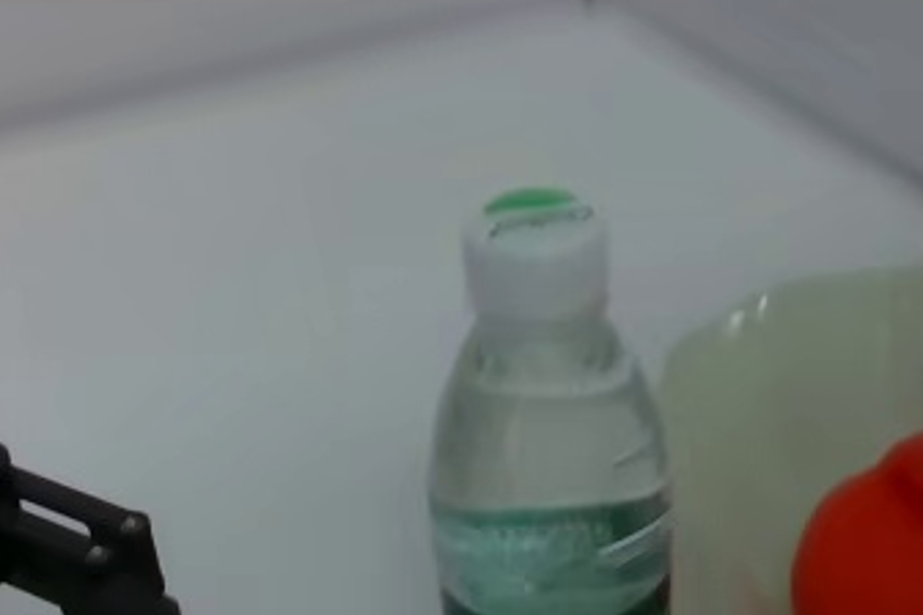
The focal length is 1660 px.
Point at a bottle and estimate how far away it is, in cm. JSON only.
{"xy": [553, 520], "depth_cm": 38.3}
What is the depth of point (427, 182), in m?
0.765
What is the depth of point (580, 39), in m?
0.887
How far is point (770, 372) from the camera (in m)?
0.550
